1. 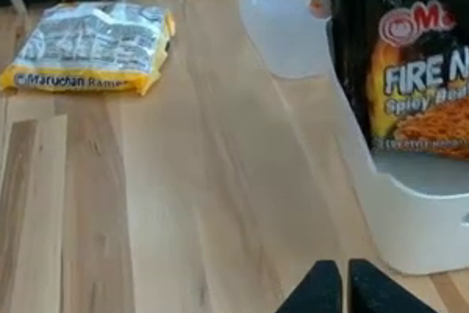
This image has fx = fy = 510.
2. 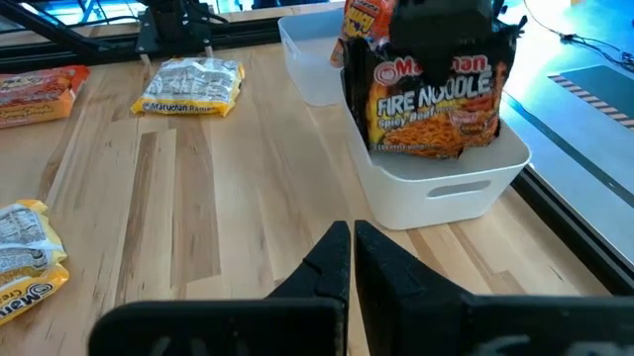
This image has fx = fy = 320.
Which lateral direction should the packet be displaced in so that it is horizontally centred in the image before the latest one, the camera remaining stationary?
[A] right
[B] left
[A]
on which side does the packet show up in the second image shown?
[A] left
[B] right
[A]
